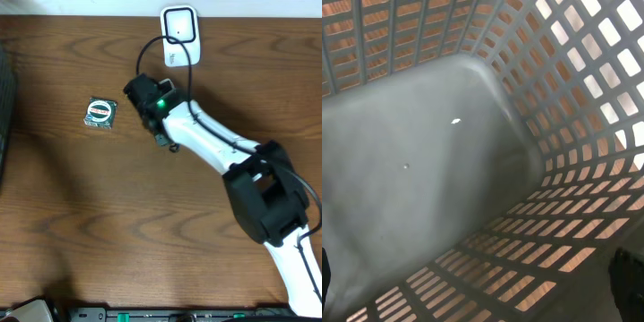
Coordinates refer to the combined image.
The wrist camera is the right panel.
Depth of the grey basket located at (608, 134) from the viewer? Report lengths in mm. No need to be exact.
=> About 344 mm.
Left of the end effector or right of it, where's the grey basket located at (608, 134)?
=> From what I can see, right.
